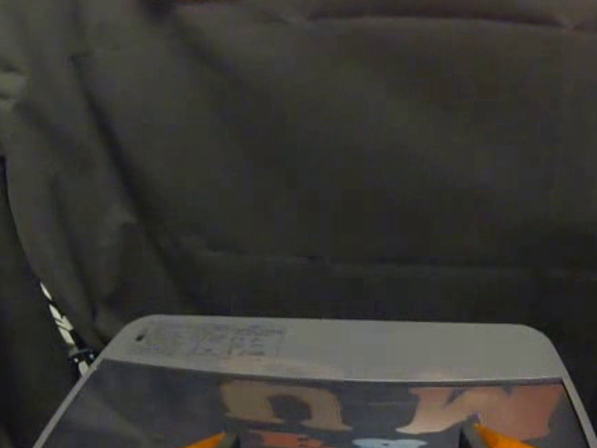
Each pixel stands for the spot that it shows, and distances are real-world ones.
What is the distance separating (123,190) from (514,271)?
628 mm

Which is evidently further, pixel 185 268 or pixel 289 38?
pixel 185 268

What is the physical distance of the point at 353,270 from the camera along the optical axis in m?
0.646

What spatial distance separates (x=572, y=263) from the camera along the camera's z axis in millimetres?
553

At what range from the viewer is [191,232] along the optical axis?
2.272ft

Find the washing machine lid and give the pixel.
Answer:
(315,397)

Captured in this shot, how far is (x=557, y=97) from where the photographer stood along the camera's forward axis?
1.559ft

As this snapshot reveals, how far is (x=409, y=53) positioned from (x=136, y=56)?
0.395 meters

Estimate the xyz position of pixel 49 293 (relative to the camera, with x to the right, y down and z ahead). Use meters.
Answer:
(-0.452, 0.133, 0.698)

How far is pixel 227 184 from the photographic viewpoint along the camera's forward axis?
64.3cm

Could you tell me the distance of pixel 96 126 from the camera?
0.658m

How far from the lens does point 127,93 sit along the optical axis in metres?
0.623

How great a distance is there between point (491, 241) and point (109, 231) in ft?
2.000

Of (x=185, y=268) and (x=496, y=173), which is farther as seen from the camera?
(x=185, y=268)

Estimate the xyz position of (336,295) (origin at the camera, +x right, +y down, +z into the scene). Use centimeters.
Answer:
(5.7, 12.4, 67.0)

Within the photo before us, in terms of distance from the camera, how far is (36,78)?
59.7 centimetres

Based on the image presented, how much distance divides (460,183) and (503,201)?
0.066 meters
